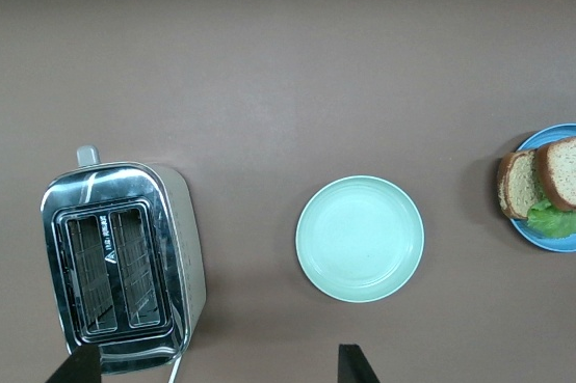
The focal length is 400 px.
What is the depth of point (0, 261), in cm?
65.9
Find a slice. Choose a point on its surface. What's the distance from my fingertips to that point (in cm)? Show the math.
Where the fingertips would meet: at (221, 352), depth ≈ 16.4 cm
Slice: at (519, 190), depth ≈ 58.9 cm
Forward = object depth − fingertip depth = 58.9 − 16.4 = 42.5 cm
Right of the fingertips ≈ 41.3 cm
Down from the fingertips ≈ -7.8 cm
Straight-line distance = √(forward² + right² + down²) = √(42.5² + 41.3² + (-7.8)²) = 59.8 cm
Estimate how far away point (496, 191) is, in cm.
63.8
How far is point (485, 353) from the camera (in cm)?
65.4
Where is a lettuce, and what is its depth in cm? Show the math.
Location: (549, 221)
Edge pixels: (546, 236), (557, 210)
Apparent size = √((557 − 546)² + (236 − 210)²) = 28 px
True size ≈ 4.4 cm
Depth = focal length × true size ÷ apparent size = 400 × 4.4 ÷ 28 = 62.9 cm
